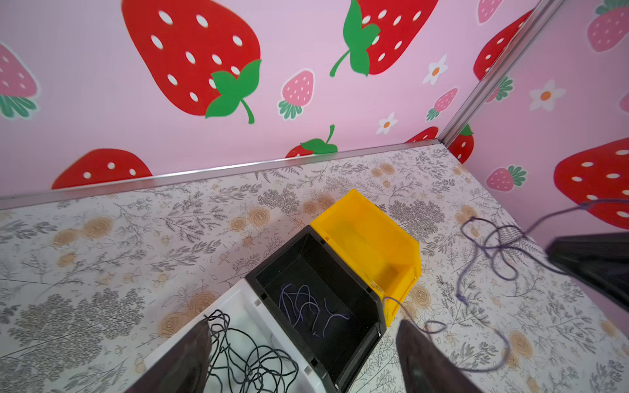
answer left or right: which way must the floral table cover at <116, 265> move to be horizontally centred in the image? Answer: right
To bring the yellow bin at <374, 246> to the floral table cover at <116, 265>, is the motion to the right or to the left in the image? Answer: left
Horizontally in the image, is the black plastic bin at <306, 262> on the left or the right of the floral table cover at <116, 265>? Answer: right
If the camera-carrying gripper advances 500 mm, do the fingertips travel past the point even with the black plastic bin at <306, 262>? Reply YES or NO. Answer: YES.
